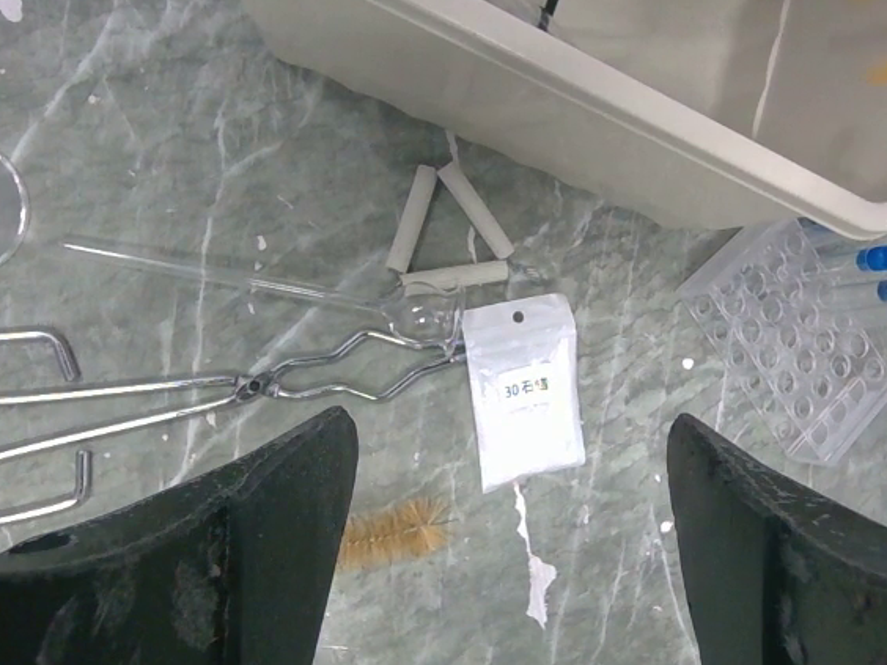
Q1. Is the brush at x=398, y=533 leftward or rightward of the gripper?
A1. left

Q2. In the approach direction, what's the distance between the fingertips and the brush at x=398, y=533? In cm, please.
A2. 5.0

Q3. Current distance from fingertips to the white packet at x=518, y=330? In cm, please.
A3. 18.9

